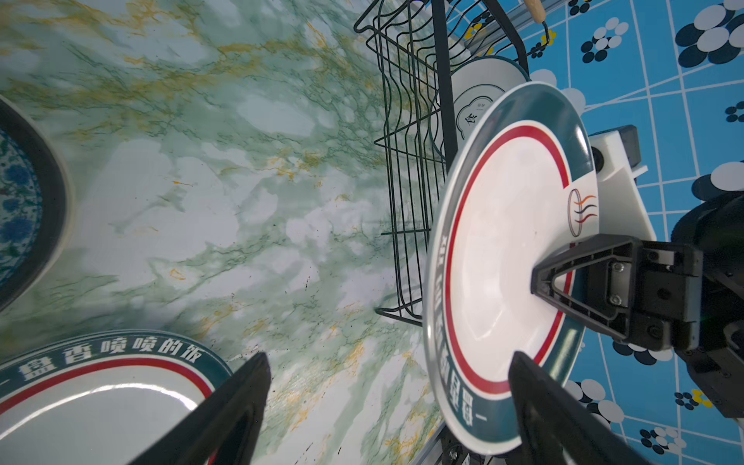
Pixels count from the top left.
(1) Is the plate at pixel (517, 209) on the gripper's right or left side?
Solution: Right.
(2) Say whether I should move up or down, in my camera's view, to point at the plate at pixel (517, 209).
Solution: Up.
(3) How far ahead along the tool axis is the plate at pixel (517, 209) from the TCP?
Solution: Roughly 8.8 cm.
